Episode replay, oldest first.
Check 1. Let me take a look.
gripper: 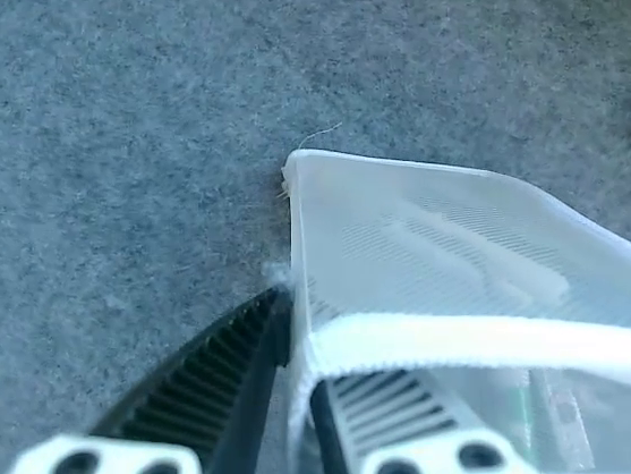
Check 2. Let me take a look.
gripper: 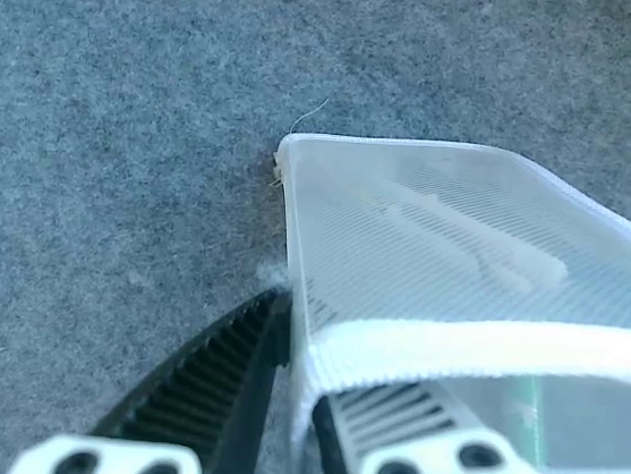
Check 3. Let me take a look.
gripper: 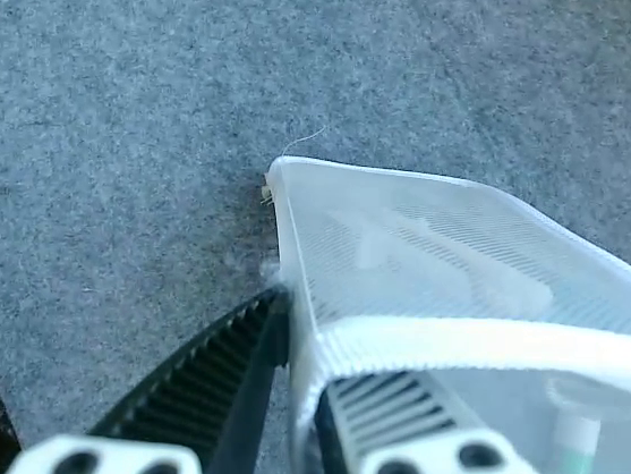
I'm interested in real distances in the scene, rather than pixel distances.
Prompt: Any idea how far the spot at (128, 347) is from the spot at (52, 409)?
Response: 4.9 cm

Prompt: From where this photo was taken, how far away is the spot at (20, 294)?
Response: 28.4 cm

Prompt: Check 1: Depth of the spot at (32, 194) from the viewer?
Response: 29.5 cm

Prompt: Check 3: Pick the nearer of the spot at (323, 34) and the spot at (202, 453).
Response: The spot at (202, 453)

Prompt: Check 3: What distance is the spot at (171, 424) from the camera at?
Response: 8.5 cm

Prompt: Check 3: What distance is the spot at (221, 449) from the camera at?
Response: 8.3 cm

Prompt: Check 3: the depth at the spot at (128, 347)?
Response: 28.2 cm

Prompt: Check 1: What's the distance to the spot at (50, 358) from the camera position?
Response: 27.7 cm

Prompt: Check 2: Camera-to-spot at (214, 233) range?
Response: 27.9 cm

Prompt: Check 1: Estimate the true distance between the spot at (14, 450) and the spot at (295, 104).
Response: 24.7 cm

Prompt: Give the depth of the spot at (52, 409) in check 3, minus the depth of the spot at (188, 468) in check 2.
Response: 20.0 cm

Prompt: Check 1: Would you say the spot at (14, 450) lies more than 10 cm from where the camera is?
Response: Yes

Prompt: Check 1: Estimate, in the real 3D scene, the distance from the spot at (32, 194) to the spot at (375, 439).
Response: 28.1 cm

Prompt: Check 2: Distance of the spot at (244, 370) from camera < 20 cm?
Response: Yes

